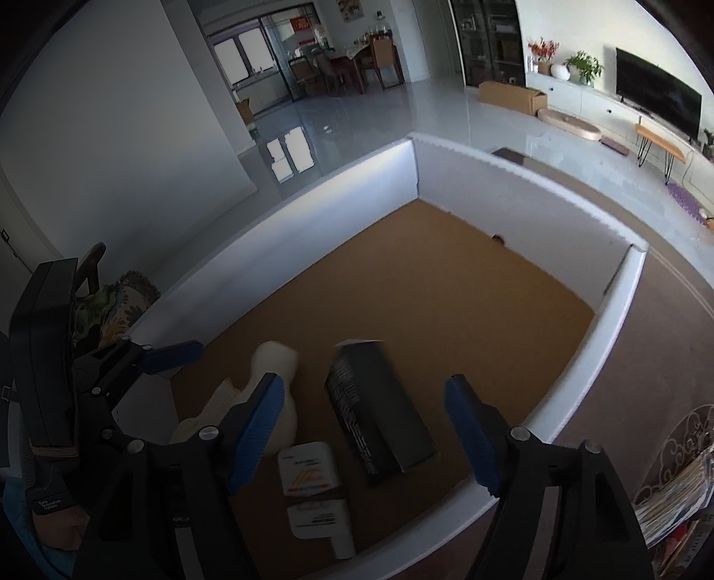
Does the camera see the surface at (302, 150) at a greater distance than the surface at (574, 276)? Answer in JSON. {"answer": true}
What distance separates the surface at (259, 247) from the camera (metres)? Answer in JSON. {"answer_m": 0.3}
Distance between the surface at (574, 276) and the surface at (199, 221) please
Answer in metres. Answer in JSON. {"answer_m": 2.0}
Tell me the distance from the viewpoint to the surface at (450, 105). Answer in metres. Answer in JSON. {"answer_m": 2.1}
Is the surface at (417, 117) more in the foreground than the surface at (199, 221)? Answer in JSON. {"answer": false}
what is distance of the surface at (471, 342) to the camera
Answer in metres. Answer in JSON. {"answer_m": 0.2}
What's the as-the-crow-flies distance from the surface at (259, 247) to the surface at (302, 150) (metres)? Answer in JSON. {"answer_m": 2.4}
